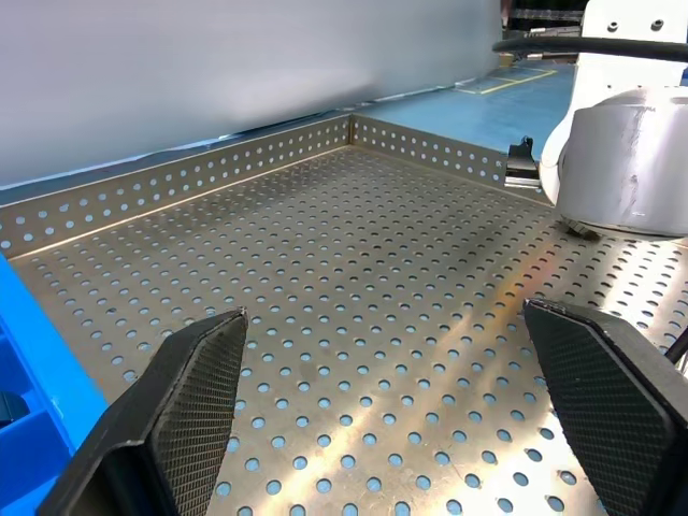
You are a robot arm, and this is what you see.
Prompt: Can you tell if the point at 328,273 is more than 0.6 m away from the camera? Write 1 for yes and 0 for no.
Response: 0

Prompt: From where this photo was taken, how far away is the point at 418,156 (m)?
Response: 0.519 m

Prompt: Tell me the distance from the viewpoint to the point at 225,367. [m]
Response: 0.088 m

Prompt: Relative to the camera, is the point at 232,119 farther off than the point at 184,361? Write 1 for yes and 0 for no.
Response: 1

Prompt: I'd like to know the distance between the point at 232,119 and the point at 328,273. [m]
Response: 0.343 m

